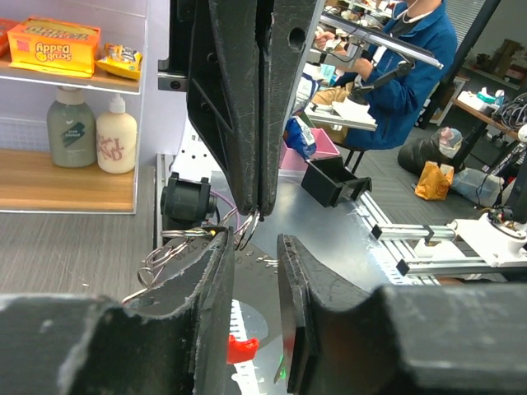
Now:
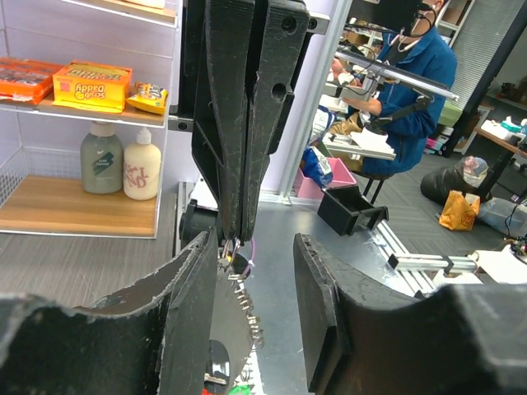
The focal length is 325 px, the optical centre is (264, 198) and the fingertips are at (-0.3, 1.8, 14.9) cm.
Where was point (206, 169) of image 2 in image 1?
[207, 136]
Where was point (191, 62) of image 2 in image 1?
[186, 4]
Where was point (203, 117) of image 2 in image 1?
[202, 73]
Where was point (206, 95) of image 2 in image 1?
[204, 46]
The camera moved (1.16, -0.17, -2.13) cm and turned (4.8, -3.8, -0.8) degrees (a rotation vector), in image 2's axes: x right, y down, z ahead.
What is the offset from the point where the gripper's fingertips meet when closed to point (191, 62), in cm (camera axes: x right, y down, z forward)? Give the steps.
Match in image 1: (186, 4)
Lens distortion: too large to triangulate
Estimated depth ≈ 17.9 cm
Right of the camera = (x - centre x) × depth / focal length = (191 - 264) × 17.9 / 325 = -4.0 cm
Down from the camera = (y - centre y) × depth / focal length = (62 - 198) × 17.9 / 325 = -7.5 cm
From the fingertips = (right, down, depth) - fingertips = (-4.0, -7.5, 17.9) - (-0.3, 1.8, 14.9) = (-3.7, -9.3, 3.0) cm
Is that point where the fingertips would close? no
